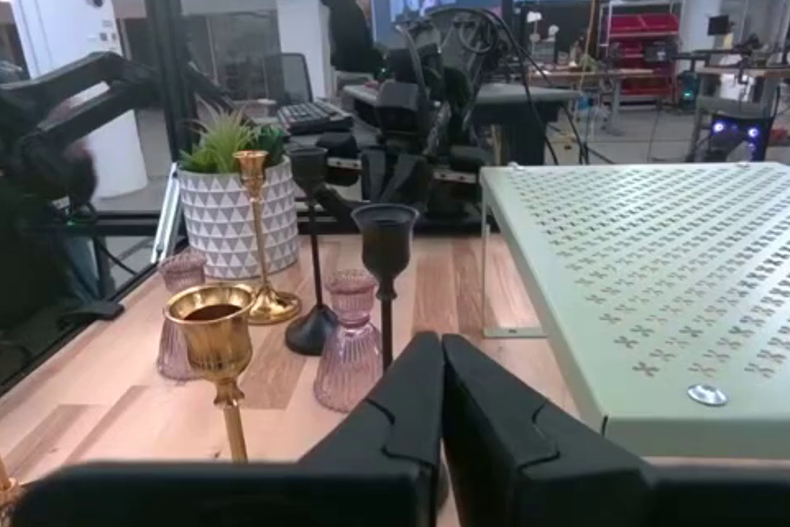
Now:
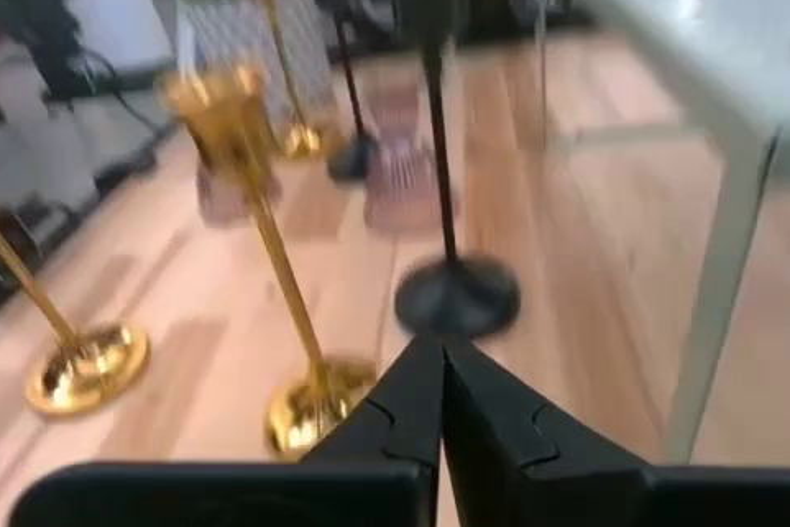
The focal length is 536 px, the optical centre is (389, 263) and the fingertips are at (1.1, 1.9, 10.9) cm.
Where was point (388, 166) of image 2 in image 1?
[341, 344]
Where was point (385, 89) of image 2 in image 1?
[345, 271]
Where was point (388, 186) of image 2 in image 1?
[339, 363]
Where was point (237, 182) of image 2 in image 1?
[213, 381]
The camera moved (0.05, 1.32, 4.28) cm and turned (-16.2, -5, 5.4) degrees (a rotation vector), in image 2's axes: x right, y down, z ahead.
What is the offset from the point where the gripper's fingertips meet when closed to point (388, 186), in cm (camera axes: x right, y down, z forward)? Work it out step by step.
Same point in image 1: (339, 363)
Lens distortion: small
Corrected for the turn = (339, 363) rotated by (16.2, 5, -5.4) degrees = (389, 212)
Shift in y = 212 - 186 = 26 px
Pixels from centre = 212 - 263 = -51 px
Depth = (focal length × move down - pixels from centre × move ahead) / shift = (536 × 1.32 - (-51) × 4.28) / 26 = (707.52 - (-218.28)) / 26 = 925.8 / 26 = 35.6 cm
Right of the camera = (x - centre x) × depth / focal length = (388 - 389) × 35.6 / 536 = -0.1 cm
Down from the camera = (y - centre y) × depth / focal length = (186 - 263) × 35.6 / 536 = -5.1 cm
Offset = (right, down, depth) - fingertips = (-0.1, -5.1, 35.6) - (1.1, 1.9, 10.9) = (-1.2, -7.0, 24.7) cm
Between the fingers? no
